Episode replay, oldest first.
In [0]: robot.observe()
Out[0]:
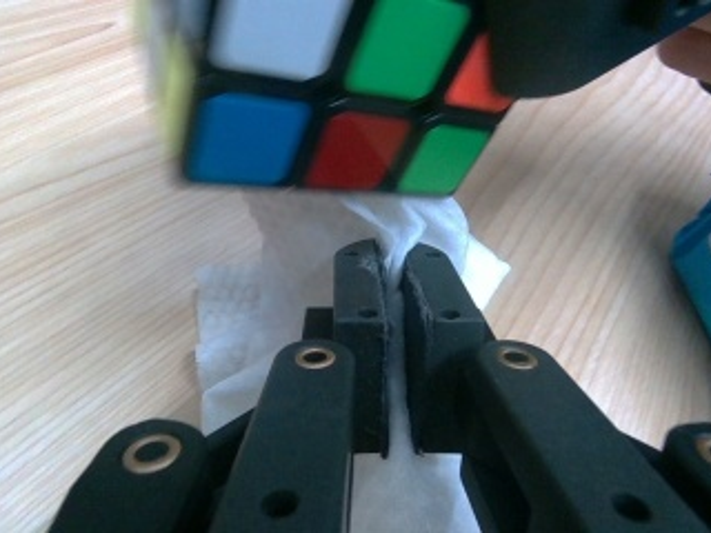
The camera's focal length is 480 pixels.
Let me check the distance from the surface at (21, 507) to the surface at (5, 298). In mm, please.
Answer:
Approximately 53 millimeters.
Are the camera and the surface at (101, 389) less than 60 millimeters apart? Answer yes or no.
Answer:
No.
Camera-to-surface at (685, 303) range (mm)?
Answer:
Its depth is about 185 millimeters.
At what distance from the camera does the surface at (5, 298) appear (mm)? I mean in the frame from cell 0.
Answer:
Roughly 122 millimeters from the viewpoint.
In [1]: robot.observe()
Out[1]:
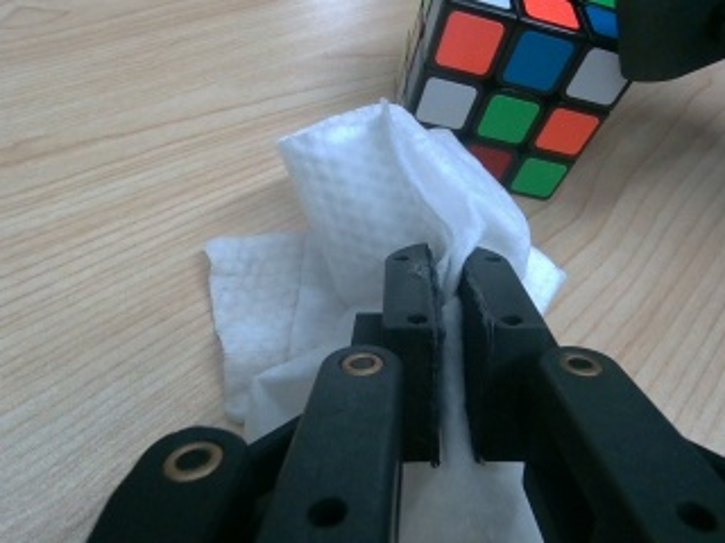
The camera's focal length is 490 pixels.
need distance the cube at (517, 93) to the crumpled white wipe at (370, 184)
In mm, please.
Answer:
That's roughly 55 millimeters.
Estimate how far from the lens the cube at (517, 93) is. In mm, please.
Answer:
Close to 123 millimeters.
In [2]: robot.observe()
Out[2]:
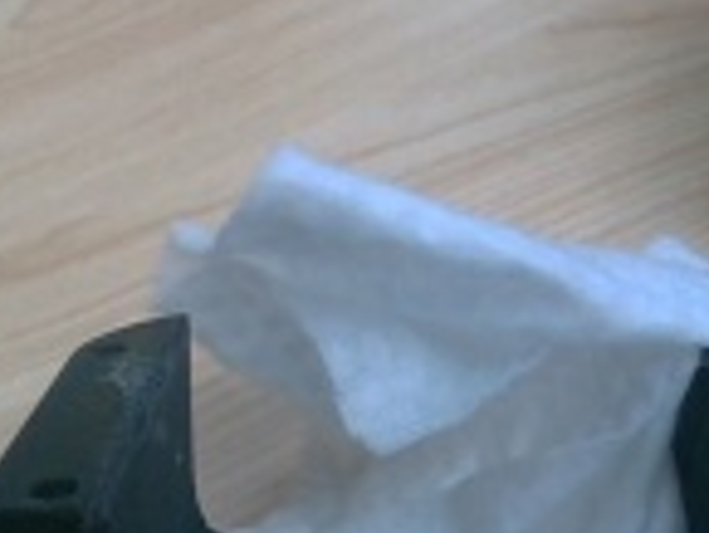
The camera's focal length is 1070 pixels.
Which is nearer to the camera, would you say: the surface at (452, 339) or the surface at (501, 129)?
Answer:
The surface at (452, 339) is nearer.
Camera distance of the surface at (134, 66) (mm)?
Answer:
202 millimeters from the camera.
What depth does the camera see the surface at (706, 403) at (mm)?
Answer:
Close to 91 millimeters.
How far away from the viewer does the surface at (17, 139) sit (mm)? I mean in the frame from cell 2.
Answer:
Roughly 187 millimeters.
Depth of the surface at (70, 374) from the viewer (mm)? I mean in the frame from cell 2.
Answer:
About 92 millimeters from the camera.
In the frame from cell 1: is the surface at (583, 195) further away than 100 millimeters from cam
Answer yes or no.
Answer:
Yes.
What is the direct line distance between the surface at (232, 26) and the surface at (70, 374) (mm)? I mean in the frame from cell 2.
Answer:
About 131 millimeters.
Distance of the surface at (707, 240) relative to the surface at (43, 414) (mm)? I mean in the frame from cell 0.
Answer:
The distance is about 211 millimeters.
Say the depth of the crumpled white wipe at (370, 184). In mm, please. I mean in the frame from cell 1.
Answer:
Approximately 96 millimeters.
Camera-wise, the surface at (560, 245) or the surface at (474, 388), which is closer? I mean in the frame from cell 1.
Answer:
The surface at (474, 388) is the nearer one.
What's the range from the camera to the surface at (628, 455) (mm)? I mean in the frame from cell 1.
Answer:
The camera is 50 millimeters from the surface at (628, 455).
